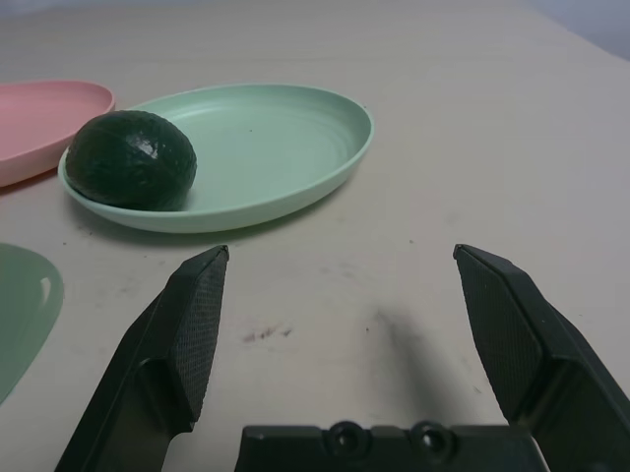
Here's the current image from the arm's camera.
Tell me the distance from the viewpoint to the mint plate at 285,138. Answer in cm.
26.3 cm
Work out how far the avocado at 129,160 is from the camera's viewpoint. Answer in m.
0.172 m
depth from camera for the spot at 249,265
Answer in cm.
18.1 cm
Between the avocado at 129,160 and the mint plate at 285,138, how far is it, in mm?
116 mm
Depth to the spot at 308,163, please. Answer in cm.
23.8 cm
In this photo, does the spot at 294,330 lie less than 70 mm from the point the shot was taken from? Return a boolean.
false
